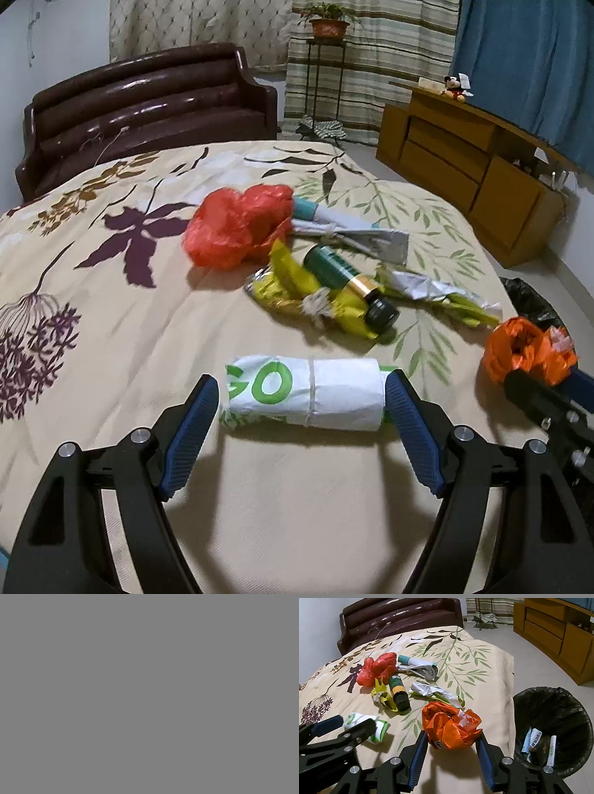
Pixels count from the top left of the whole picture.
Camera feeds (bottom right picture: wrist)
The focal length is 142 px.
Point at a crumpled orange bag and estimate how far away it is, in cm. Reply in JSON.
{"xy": [449, 725], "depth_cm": 10.6}
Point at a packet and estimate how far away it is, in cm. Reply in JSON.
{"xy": [379, 732], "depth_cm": 13.9}
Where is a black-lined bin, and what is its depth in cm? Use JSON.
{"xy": [554, 701], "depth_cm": 30.9}
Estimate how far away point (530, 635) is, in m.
1.461
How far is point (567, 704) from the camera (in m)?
0.281
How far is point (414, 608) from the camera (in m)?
1.896
